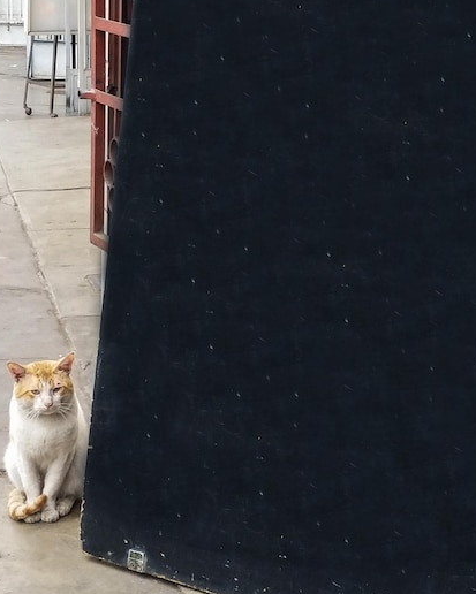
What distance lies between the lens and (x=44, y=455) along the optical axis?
4.28m

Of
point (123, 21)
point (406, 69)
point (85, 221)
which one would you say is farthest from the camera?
point (85, 221)

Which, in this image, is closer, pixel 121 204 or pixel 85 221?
pixel 121 204

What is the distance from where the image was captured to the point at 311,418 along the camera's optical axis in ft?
11.9

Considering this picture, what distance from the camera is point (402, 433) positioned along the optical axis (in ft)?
11.5

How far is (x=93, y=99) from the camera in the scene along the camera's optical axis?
5.33 m

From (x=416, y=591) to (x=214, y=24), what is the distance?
1841 millimetres

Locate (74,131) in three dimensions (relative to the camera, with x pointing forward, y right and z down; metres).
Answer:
(11.90, -1.67, -1.69)

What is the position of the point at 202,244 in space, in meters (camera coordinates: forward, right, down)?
(3.73, -0.11, -0.17)

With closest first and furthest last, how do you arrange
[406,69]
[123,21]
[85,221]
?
1. [406,69]
2. [123,21]
3. [85,221]

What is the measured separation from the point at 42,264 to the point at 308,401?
4370mm

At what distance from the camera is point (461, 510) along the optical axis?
343 cm

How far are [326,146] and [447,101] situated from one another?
1.30 feet

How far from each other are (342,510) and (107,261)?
1118 millimetres

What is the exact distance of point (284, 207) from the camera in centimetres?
360

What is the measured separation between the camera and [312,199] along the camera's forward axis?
355cm

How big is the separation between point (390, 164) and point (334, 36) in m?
0.41

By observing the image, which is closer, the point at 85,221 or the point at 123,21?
the point at 123,21

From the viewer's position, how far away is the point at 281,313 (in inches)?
143

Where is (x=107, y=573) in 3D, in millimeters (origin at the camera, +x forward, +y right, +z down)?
(3977, -443, 943)

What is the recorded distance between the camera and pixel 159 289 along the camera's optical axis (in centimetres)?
380

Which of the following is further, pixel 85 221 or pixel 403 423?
pixel 85 221

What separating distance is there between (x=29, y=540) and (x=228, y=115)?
1.71 meters
